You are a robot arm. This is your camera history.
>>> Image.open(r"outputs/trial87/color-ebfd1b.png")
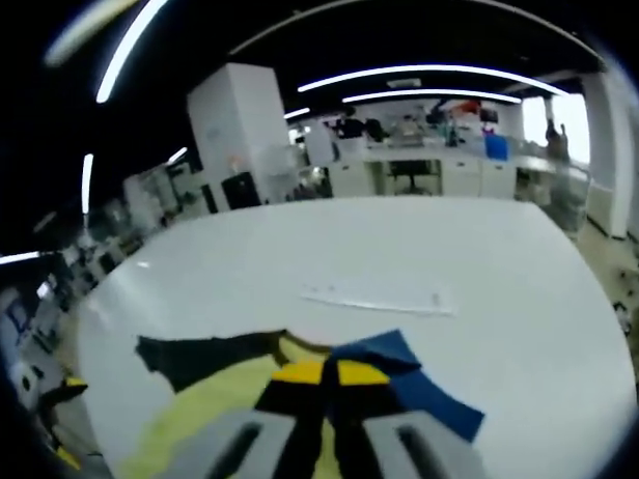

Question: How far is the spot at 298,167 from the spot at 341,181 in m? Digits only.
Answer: 0.59

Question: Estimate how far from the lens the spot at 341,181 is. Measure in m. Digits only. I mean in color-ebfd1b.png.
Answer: 2.28

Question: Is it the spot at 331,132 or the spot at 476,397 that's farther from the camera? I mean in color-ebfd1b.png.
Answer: spot at 331,132

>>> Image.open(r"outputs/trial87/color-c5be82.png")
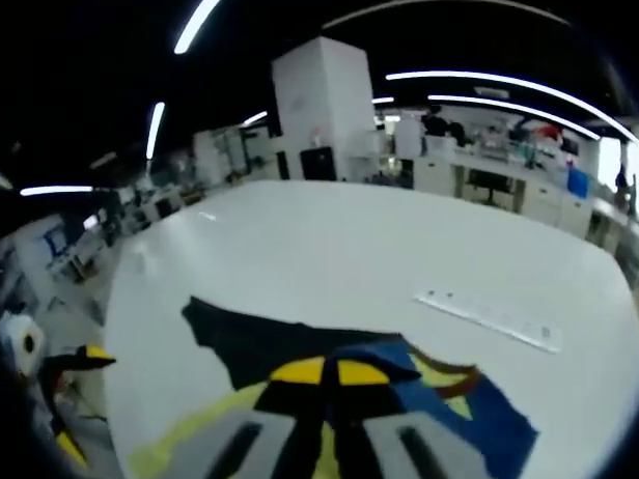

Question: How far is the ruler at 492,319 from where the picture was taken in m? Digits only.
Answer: 0.25

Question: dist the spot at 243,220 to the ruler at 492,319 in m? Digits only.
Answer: 0.84

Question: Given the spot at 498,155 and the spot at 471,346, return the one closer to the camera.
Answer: spot at 471,346

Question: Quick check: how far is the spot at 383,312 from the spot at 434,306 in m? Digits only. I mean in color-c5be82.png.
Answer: 0.09

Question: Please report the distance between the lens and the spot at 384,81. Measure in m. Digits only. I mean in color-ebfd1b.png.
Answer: 4.69

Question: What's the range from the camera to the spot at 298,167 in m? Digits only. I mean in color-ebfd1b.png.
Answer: 2.51

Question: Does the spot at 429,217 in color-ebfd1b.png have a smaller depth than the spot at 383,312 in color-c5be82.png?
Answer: no

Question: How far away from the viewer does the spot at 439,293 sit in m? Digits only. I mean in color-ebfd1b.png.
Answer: 0.34

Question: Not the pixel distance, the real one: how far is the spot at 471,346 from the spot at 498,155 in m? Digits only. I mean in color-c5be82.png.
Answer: 3.40

